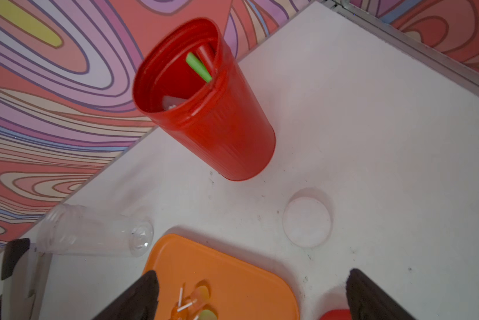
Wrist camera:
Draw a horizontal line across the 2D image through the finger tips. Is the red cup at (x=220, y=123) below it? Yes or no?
No.

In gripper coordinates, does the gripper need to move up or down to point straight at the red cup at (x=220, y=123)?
Up.

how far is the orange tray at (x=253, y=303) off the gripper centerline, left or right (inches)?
Left: 0.1 in.

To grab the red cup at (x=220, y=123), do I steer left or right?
Left.

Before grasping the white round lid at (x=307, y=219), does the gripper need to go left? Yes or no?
No.

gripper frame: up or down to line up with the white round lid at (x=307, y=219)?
Down.

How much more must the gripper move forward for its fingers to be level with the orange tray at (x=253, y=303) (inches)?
2.8 in.

